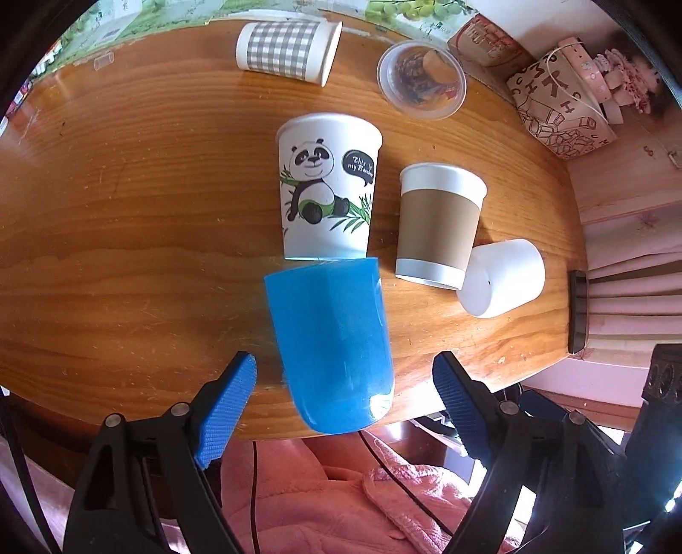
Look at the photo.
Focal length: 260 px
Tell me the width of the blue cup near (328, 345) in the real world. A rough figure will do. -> around 6 centimeters
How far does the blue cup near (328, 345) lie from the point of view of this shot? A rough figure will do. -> around 13 centimeters
